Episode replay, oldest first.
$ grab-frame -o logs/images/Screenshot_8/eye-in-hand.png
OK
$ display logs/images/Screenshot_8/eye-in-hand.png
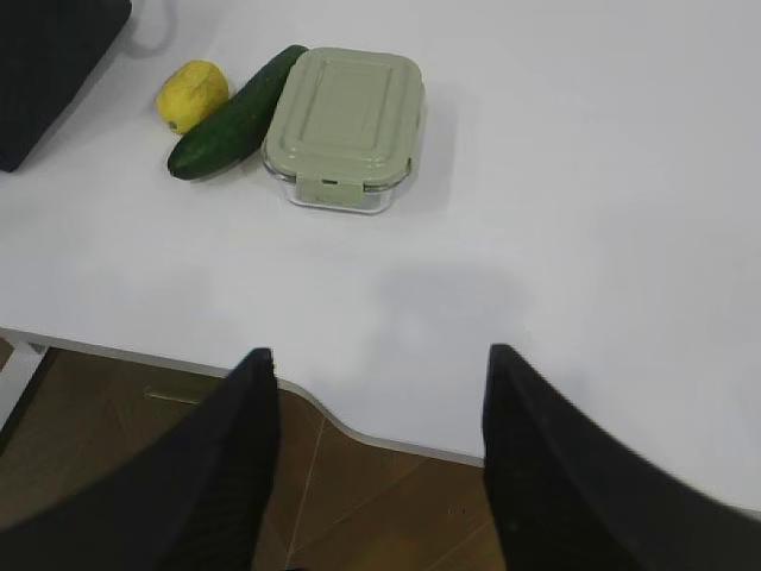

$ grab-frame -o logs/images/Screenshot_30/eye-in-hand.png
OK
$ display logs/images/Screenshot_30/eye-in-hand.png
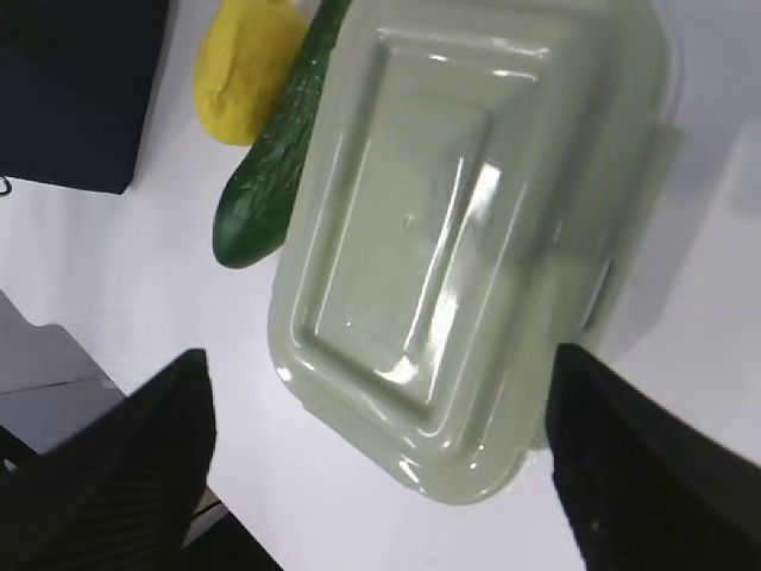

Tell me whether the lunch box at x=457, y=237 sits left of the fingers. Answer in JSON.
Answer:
{"answer": false}
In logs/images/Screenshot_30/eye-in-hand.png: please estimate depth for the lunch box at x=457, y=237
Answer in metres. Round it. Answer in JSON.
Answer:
{"answer_m": 0.15}
